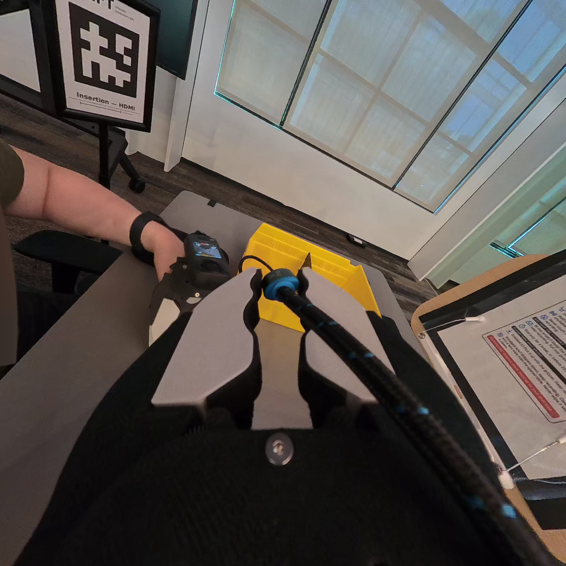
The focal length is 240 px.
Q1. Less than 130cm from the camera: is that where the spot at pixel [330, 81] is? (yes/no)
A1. no

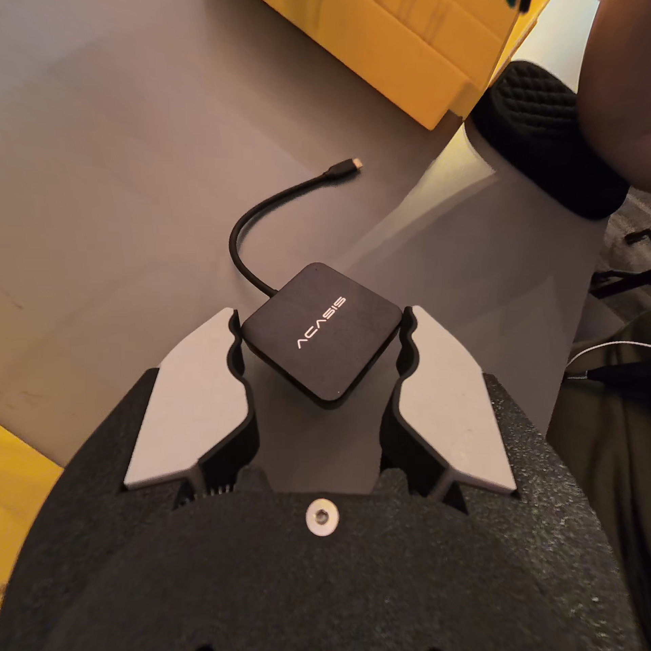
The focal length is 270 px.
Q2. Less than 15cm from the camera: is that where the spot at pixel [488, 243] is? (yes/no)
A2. no

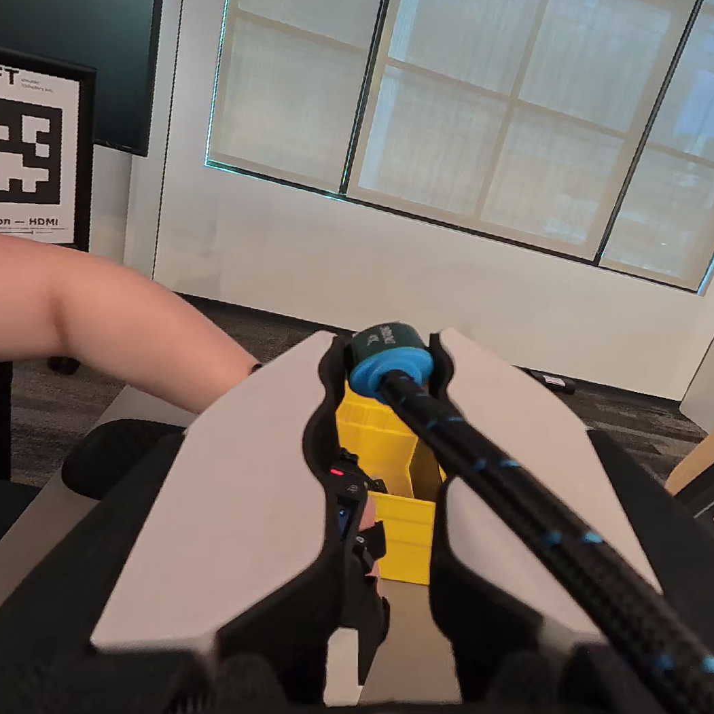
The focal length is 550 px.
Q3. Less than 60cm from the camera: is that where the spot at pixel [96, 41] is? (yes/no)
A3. no

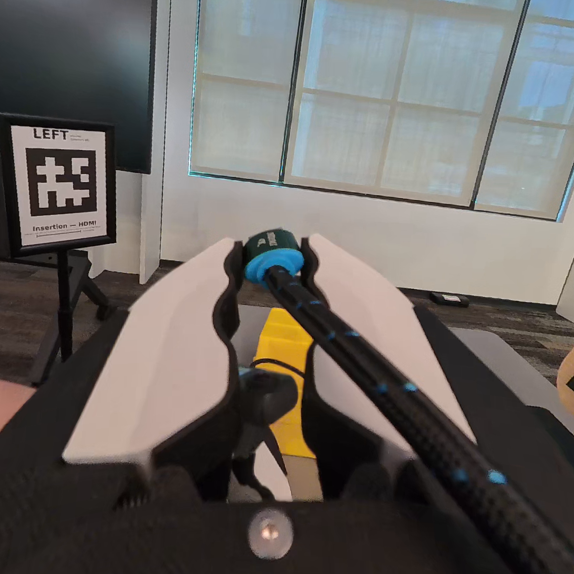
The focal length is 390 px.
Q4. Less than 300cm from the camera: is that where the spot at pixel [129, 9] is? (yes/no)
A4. yes

